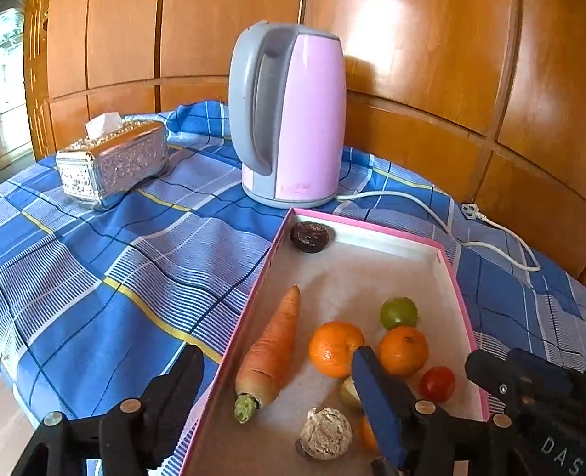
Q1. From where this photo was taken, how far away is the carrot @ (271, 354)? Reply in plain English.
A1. It's roughly 16.9 cm from the lens.

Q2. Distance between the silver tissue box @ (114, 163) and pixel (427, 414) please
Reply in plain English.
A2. I'd say 44.0 cm.

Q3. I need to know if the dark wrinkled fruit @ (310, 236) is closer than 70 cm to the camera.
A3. yes

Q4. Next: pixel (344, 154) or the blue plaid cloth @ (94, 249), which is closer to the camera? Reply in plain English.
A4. Going with the blue plaid cloth @ (94, 249).

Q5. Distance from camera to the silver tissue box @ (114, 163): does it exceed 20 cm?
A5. yes

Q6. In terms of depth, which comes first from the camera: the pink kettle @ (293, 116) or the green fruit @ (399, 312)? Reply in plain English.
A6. Pretty sure it's the green fruit.

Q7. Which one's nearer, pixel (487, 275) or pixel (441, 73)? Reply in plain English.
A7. Should be pixel (487, 275).

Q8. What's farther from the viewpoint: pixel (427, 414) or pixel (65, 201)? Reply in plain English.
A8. It would be pixel (65, 201).

